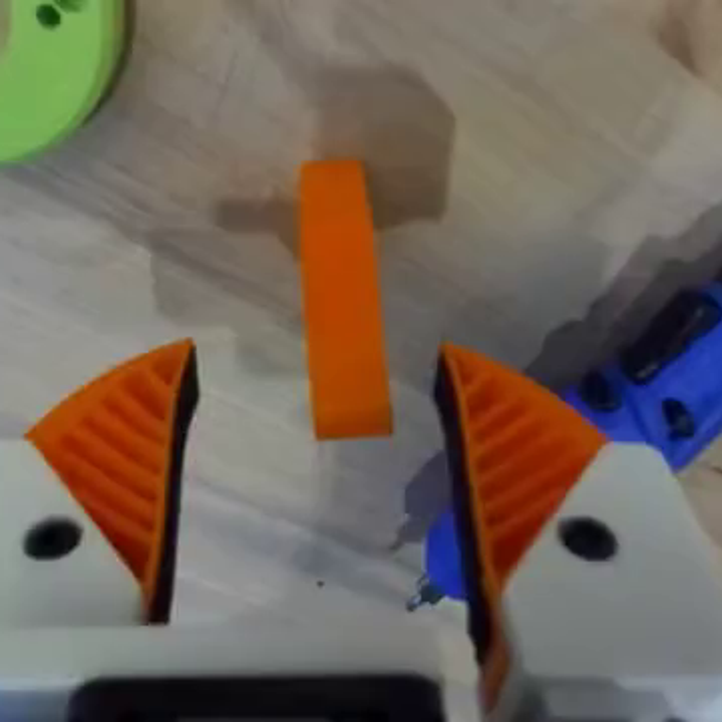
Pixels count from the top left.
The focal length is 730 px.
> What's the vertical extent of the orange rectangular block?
I'd say 93 mm.
